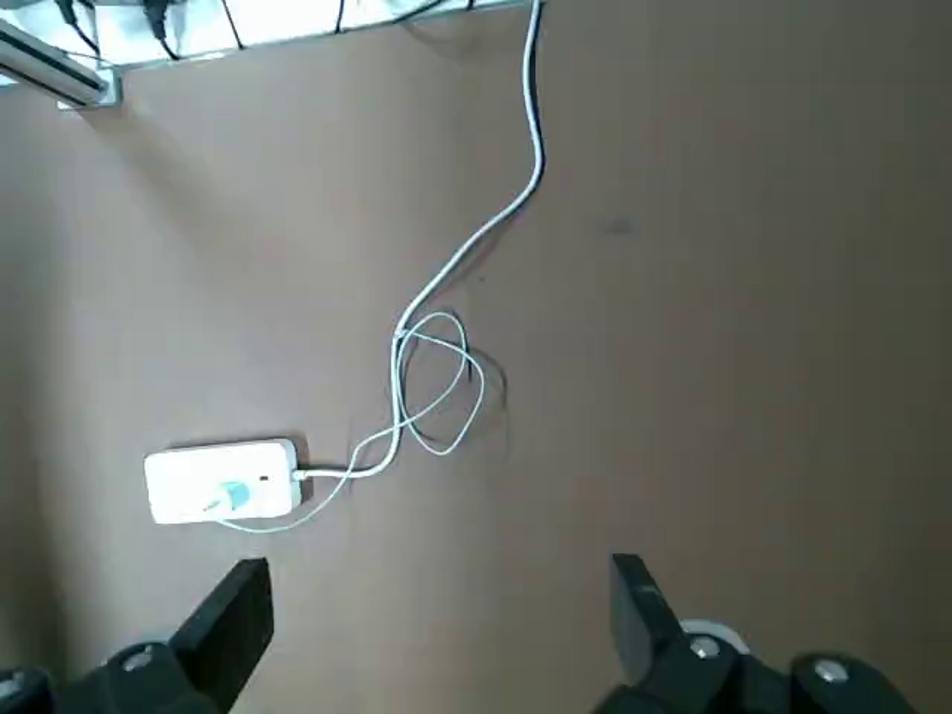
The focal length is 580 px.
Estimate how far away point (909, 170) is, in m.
0.60
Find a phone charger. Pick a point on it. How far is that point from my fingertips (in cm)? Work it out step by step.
Where the fingertips would meet: pixel (446, 561), depth ≈ 15.6 cm
Phone charger: pixel (226, 482), depth ≈ 68.2 cm
Ahead = object depth - fingertip depth = 68.2 - 15.6 = 52.6 cm
Right of the fingertips ≈ -29.0 cm
Down from the fingertips ≈ 9.2 cm
Distance = √(ahead² + right² + down²) = √(52.6² + (-29.0)² + 9.2²) = 60.8 cm
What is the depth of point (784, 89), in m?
0.61
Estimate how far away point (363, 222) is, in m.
0.68
